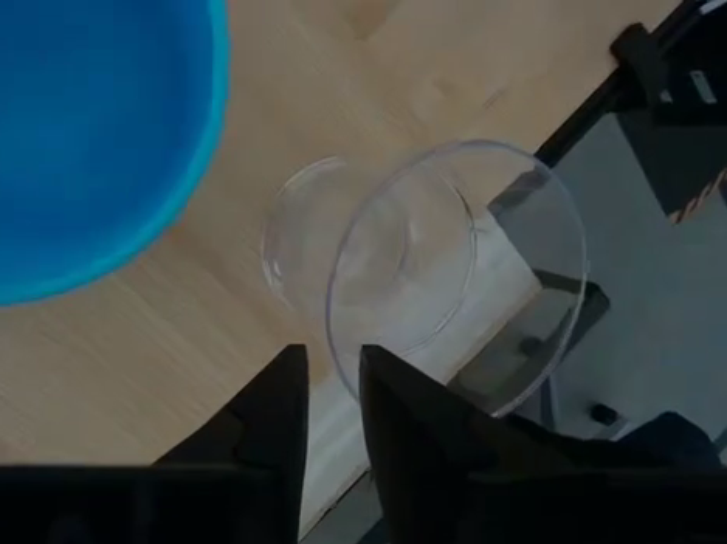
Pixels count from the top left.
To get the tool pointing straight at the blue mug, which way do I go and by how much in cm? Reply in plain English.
Roughly 10 cm to the left and 5 cm up.
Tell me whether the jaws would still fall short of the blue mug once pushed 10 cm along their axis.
No
